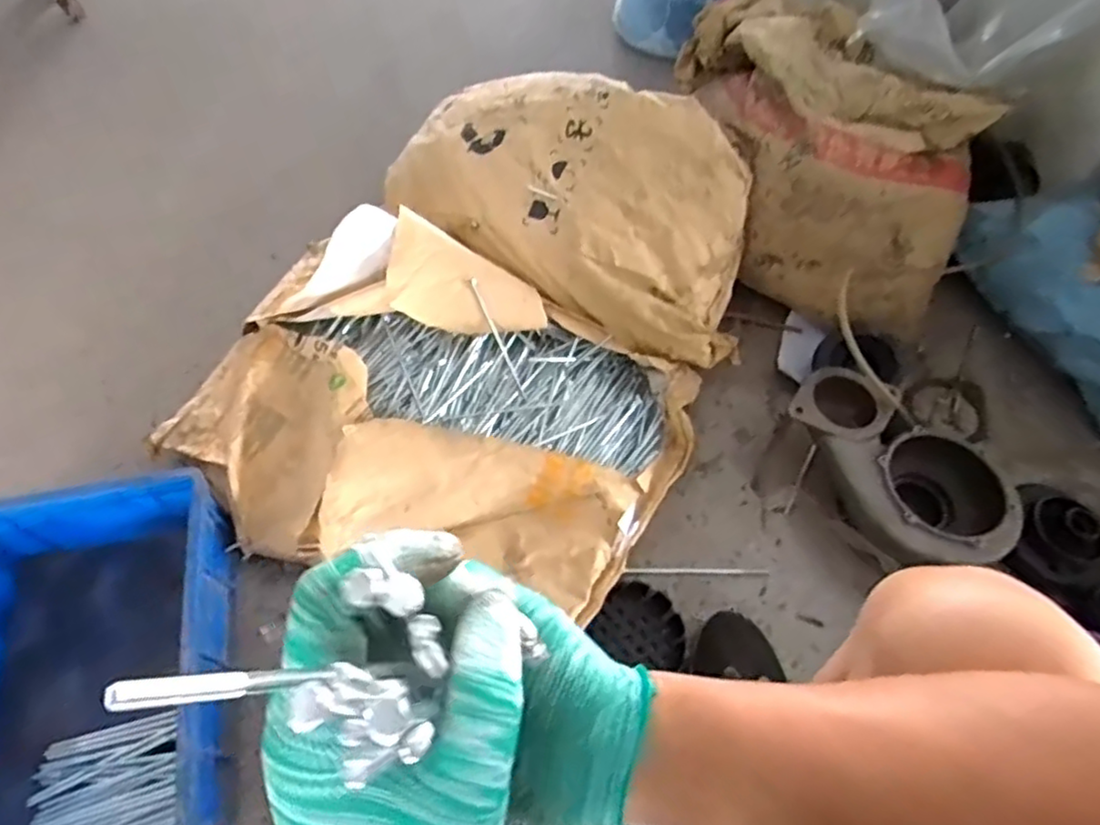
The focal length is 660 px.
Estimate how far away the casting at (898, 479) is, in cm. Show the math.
Endpoints: (788, 407), (1011, 551)
True size ≈ 34.2 cm
Size in the image = √((1011 − 788)² + (551 − 407)²) = 265 px
Depth = focal length × true size ÷ size in the image = 660 × 34.2 ÷ 265 = 85.2 cm
